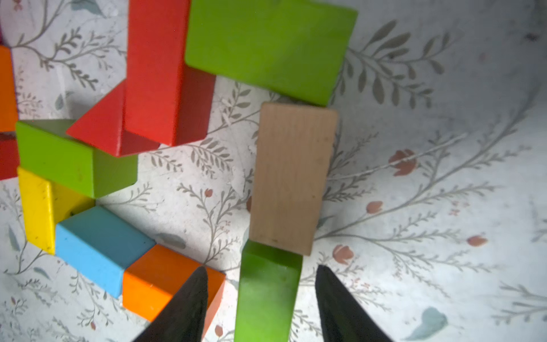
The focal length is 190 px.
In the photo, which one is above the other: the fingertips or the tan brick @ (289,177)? the tan brick @ (289,177)
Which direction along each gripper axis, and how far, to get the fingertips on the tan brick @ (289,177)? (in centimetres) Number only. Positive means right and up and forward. (1.0, 4.8, 0.8)
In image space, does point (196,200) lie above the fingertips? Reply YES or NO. YES
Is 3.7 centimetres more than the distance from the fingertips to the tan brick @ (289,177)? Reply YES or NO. NO
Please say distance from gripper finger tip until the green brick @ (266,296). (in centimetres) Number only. 0.9
